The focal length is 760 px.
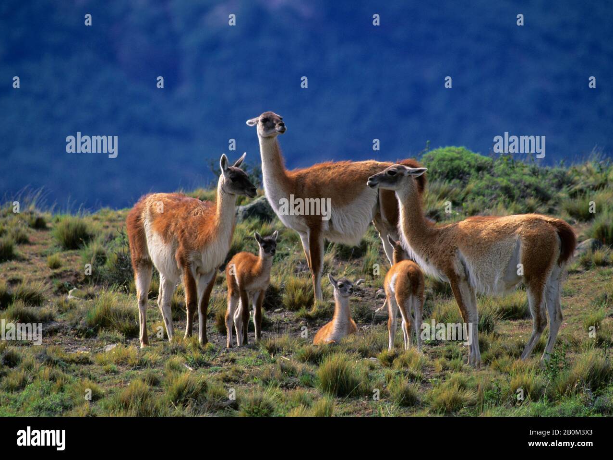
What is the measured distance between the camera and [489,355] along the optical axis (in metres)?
9.42

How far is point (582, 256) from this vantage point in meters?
13.6

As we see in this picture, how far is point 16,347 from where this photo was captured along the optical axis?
399 inches

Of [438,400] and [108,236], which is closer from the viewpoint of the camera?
[438,400]

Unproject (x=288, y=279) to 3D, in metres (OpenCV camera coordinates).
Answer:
(-0.30, 0.83, 12.85)

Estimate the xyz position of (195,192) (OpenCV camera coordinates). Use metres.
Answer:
(-2.77, -0.93, 19.03)

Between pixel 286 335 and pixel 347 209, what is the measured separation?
2.78 meters

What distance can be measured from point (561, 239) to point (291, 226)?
469 centimetres

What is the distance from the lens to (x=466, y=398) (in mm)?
8152

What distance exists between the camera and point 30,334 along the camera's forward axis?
1093 cm

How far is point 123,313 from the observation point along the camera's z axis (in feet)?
38.3

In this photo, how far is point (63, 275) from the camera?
14.1 meters

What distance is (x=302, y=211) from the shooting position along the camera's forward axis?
12.1 m

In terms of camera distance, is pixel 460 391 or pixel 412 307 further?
pixel 412 307

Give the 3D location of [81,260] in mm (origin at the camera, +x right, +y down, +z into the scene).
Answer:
(-4332, 597, 14694)

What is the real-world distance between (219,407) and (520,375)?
3288mm

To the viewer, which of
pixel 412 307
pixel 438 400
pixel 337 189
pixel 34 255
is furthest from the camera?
pixel 34 255

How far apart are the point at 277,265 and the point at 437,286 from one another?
300 centimetres

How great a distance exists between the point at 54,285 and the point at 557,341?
860 cm

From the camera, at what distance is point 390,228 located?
12.4m

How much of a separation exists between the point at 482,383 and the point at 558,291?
5.18ft

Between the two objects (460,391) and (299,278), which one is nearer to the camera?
(460,391)

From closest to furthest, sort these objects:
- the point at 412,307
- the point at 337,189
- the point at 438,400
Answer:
the point at 438,400, the point at 412,307, the point at 337,189
